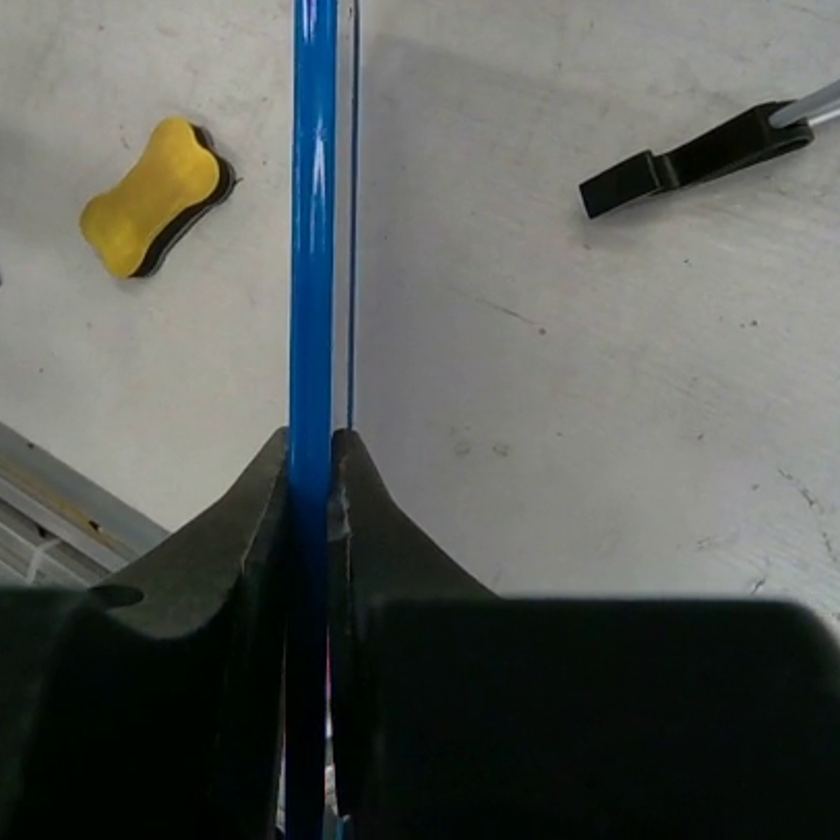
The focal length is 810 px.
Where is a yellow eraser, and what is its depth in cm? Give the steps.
Pixel: (178, 178)
Edges: (100, 256), (209, 143)
Span in pixels = √((209 - 100)² + (256 - 143)²) = 157 px
Real span ≈ 7.2 cm
Distance = focal length · real span / span in pixels = 810 · 7.2 / 157 = 37.1 cm
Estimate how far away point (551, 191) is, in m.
0.30
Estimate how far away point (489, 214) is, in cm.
31.2
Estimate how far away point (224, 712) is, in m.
0.07
